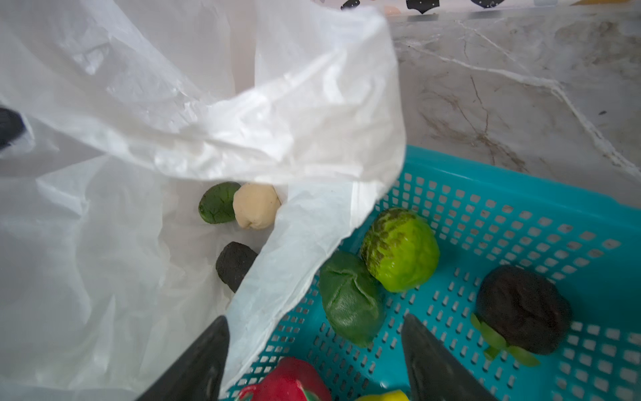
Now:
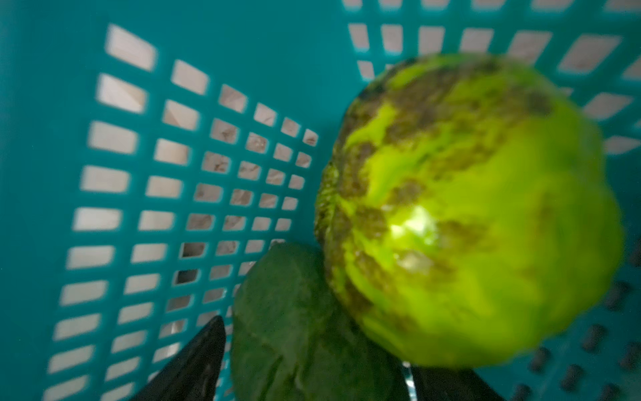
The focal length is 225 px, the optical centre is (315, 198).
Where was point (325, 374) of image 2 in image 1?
[361, 283]
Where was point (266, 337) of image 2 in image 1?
[342, 274]
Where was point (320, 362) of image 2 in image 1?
[360, 280]
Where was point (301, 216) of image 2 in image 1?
[343, 248]
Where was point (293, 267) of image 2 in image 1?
[349, 257]
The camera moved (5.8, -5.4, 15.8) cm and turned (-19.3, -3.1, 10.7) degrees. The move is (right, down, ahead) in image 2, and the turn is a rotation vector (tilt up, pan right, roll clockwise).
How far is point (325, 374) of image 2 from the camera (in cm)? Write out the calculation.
Match in image 1: (361, 283)
Lens distortion: small, but non-square pixels can throw off triangulation
Depth ~ 6.2 cm
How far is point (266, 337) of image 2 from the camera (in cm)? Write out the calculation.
Match in image 1: (342, 274)
Lens distortion: small, but non-square pixels can throw off triangulation
Depth ~ 6.9 cm
